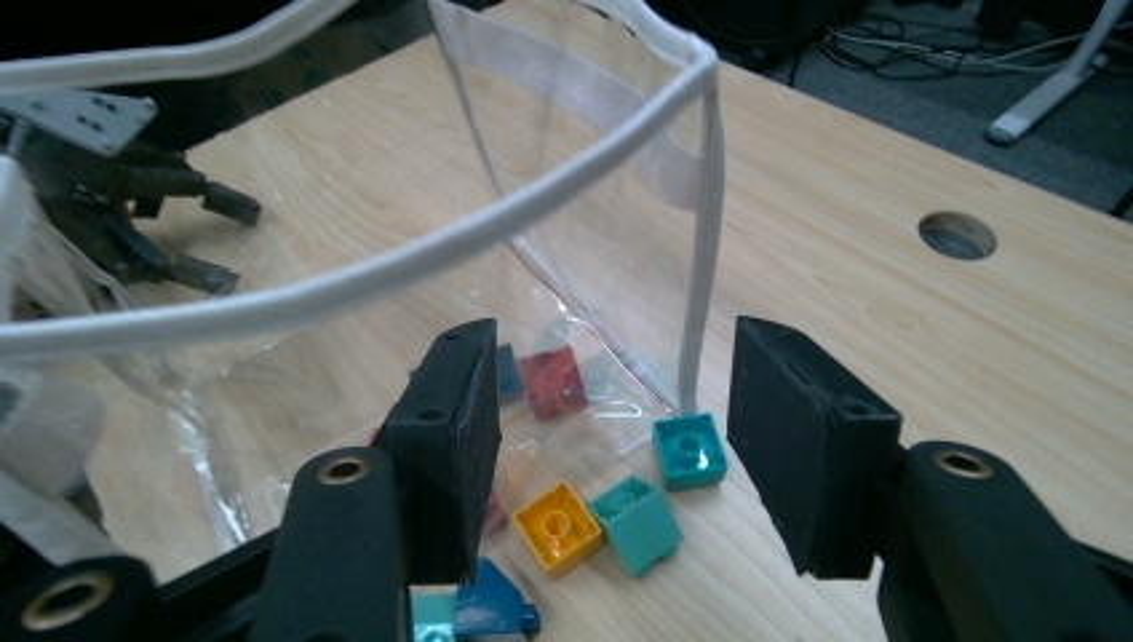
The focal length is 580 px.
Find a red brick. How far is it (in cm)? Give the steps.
Location: (554, 383)
Endpoints: (544, 350), (560, 415)
Apparent size = sqrt((560 - 544)**2 + (415 - 350)**2) = 67 px
Physical size ~ 3.8 cm
Distance from the camera = focal length * physical size / apparent size = 580 * 3.8 / 67 = 32.9 cm
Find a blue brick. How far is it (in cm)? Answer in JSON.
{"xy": [487, 603], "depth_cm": 25.0}
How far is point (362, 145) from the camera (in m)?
0.522
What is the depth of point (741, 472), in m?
0.309
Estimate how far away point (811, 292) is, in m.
0.380
